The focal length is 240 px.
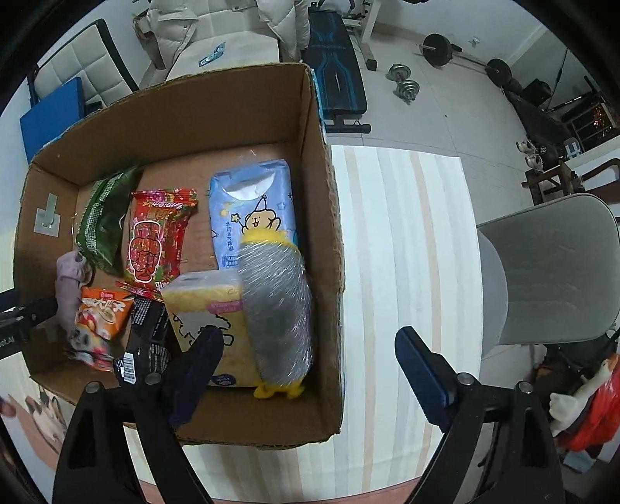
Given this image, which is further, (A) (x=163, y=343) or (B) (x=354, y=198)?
(B) (x=354, y=198)

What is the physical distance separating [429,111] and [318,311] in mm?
1450

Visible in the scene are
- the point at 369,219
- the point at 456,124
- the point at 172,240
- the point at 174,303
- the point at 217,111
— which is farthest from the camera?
the point at 456,124

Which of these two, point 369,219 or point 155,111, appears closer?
point 155,111

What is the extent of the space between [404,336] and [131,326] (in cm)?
22.0

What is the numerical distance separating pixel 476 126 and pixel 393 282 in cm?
160.7

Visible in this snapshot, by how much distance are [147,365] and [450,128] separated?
159.0 centimetres

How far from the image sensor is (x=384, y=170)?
246 millimetres

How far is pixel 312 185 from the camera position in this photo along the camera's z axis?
169mm

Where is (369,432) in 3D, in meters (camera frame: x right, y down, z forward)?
(0.072, 0.200, 0.223)

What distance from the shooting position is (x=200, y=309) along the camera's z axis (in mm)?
142

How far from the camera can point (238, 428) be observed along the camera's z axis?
0.391 feet

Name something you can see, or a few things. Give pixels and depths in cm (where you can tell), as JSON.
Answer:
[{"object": "yellow tissue pack", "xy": [209, 306], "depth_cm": 14.3}, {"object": "pale blue tissue pack", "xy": [252, 202], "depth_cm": 19.0}, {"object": "grey chair", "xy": [550, 271]}]

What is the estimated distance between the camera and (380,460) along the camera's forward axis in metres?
0.22

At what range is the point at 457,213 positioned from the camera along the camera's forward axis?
9.86 inches

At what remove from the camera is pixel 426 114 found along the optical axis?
1.05 meters

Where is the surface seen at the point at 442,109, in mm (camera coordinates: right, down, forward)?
(818, -933, 1068)

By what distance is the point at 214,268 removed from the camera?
21.8 cm
